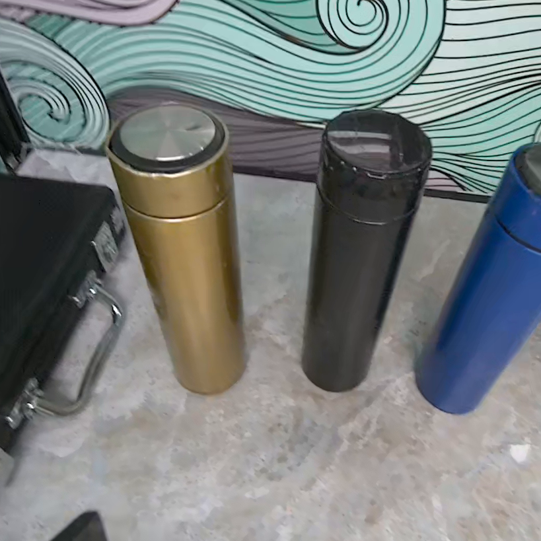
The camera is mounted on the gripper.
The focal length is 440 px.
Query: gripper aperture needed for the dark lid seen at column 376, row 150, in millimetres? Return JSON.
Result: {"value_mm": 58}
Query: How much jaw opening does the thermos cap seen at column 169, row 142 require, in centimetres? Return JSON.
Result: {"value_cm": 5.7}
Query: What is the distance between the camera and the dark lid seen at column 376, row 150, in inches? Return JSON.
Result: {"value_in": 9.5}
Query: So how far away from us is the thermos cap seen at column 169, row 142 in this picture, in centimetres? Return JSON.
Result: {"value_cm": 23.1}
